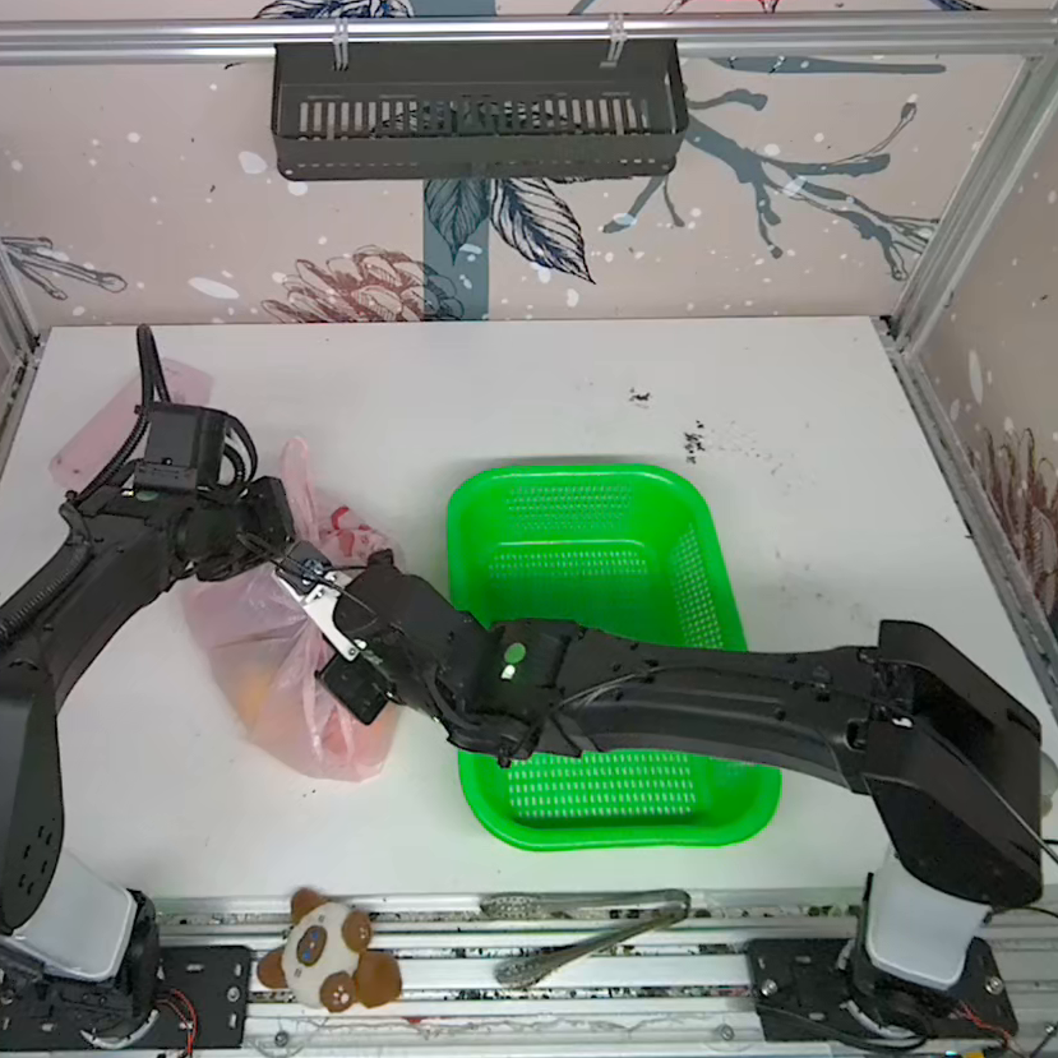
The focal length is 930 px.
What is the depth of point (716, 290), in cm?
124.9
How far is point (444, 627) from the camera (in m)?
0.611
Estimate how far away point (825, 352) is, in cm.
123.2
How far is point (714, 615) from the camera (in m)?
0.879
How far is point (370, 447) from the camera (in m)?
1.119
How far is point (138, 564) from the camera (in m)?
0.618
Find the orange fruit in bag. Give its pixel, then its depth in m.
(252, 700), 0.859 m
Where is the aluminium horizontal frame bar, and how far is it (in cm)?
(326, 32), 94.0 cm
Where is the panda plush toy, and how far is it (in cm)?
(327, 957), 73.8 cm
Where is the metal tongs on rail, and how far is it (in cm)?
(525, 905), 80.4 cm
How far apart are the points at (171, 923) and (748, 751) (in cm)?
56.0
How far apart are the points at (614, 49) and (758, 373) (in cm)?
48.7
